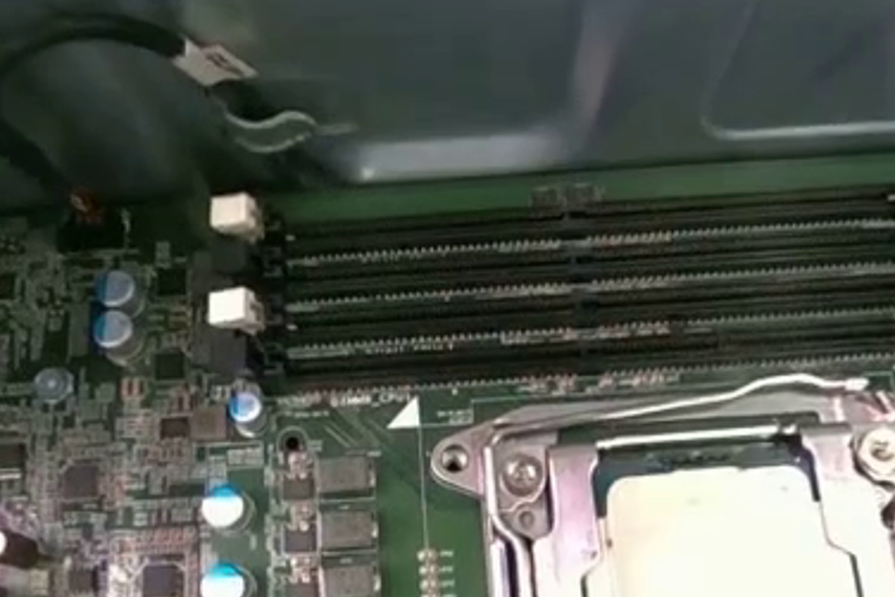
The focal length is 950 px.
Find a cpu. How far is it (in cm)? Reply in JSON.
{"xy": [712, 588], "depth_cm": 17.3}
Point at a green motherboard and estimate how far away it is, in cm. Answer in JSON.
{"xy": [370, 505], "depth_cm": 18.7}
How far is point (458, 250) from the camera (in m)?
0.20
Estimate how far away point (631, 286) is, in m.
0.20
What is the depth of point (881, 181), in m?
0.20
